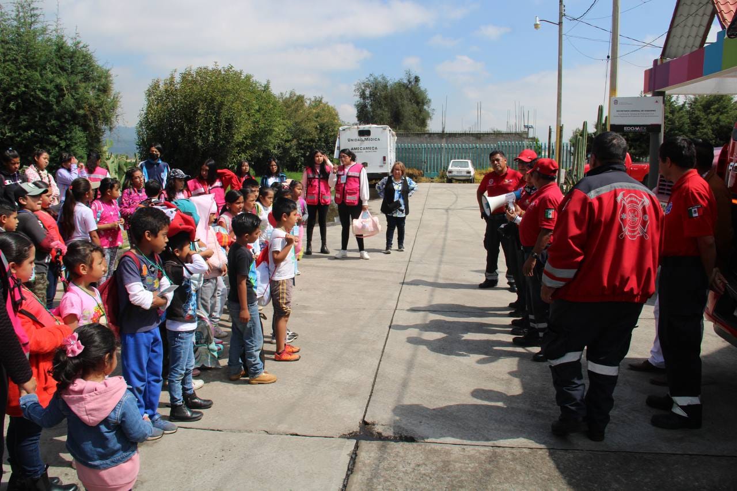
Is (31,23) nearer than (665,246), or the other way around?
(665,246)

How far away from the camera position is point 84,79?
736 inches

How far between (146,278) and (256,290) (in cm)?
142

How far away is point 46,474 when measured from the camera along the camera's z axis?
3.21 meters

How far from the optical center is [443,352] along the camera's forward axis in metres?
5.55

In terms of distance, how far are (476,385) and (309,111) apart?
4205 centimetres

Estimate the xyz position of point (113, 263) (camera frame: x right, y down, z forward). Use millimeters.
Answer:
(-3318, 232, 7422)

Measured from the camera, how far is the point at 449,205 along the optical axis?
62.3 ft

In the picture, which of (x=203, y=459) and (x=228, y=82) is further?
(x=228, y=82)

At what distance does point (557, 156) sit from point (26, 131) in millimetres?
18506

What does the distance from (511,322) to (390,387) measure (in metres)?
2.39

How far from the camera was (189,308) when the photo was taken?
411cm

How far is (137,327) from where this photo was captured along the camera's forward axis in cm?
367

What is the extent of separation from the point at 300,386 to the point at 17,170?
5.42 m

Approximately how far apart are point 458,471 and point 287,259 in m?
2.44

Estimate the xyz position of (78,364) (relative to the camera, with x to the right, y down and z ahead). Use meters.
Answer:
(-1.35, 0.55, 2.66)

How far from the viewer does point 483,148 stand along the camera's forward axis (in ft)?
127

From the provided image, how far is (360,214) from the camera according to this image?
10.3 metres

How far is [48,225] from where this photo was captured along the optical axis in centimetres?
557

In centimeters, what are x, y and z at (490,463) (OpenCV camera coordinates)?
(76, 136, 356)

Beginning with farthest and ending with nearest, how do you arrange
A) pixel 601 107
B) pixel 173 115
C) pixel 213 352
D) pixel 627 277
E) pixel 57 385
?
pixel 173 115 > pixel 601 107 > pixel 213 352 > pixel 627 277 > pixel 57 385

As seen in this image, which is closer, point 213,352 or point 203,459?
point 203,459

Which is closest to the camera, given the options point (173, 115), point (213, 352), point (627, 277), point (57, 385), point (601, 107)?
point (57, 385)
